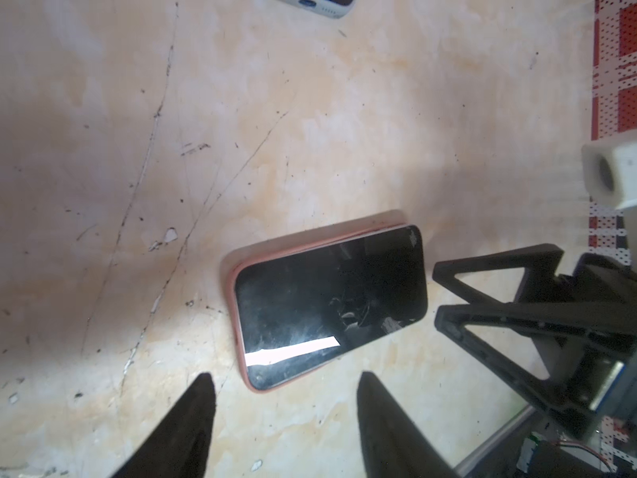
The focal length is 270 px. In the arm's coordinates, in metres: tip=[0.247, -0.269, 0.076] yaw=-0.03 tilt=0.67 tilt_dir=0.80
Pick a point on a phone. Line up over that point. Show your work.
Phone: at (321, 297)
Spot straight below the gripper: (226, 332)
Error right in the image ≈ 0.059 m
Error up in the image ≈ 0.015 m
Image right, in the arm's axes = (cos(yaw), sin(yaw)) = (cos(-0.03), sin(-0.03)) = (1.000, -0.030)
Image up, in the arm's axes = (-sin(yaw), cos(yaw)) = (0.030, 1.000)
Move = error right × image right + error up × image up = 0.059 × (1.000, -0.030) + 0.015 × (0.030, 1.000) = (0.059, 0.013) m
New position = tip + move = (0.247, -0.269) + (0.059, 0.013) = (0.306, -0.256) m
Distance to move = √(0.059² + 0.013²) = 0.060 m
Lined up to begin with (within 0.02 m)? 0.060 ≥ 0.02, so no
